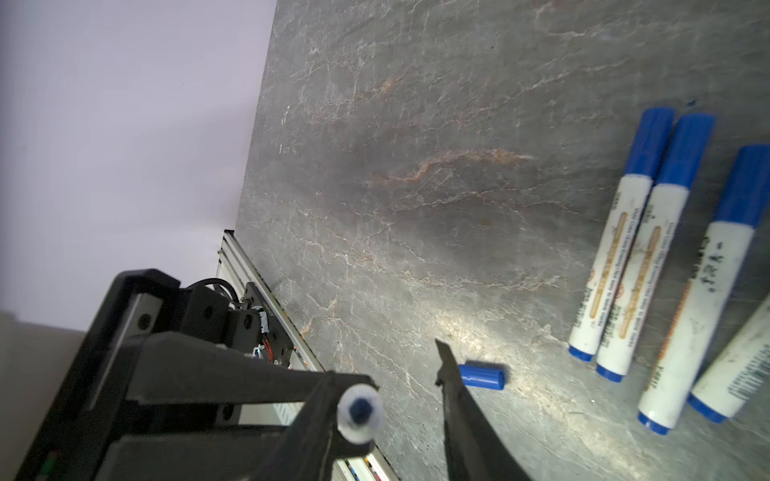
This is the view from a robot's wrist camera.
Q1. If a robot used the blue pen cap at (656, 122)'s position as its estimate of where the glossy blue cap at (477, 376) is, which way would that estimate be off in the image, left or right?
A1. right

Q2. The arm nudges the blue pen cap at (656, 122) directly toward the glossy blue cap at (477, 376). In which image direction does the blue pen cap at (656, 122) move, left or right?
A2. left

